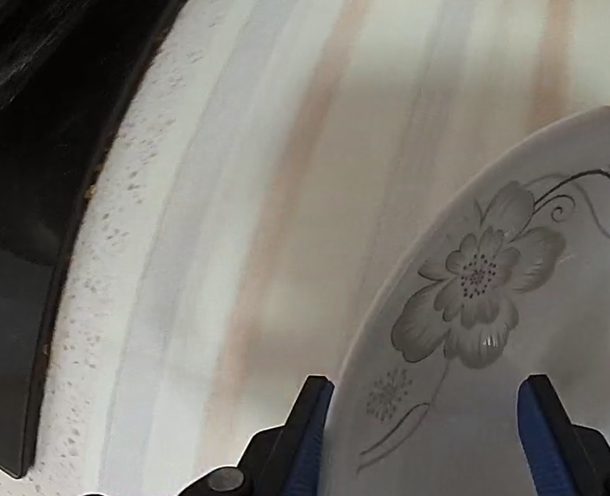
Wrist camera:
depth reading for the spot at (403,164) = 167 mm
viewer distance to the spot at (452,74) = 172 mm
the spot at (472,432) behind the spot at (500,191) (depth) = 23 mm
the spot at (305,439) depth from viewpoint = 89 mm
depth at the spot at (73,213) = 183 mm
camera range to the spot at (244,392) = 159 mm
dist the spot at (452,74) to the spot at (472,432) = 131 mm
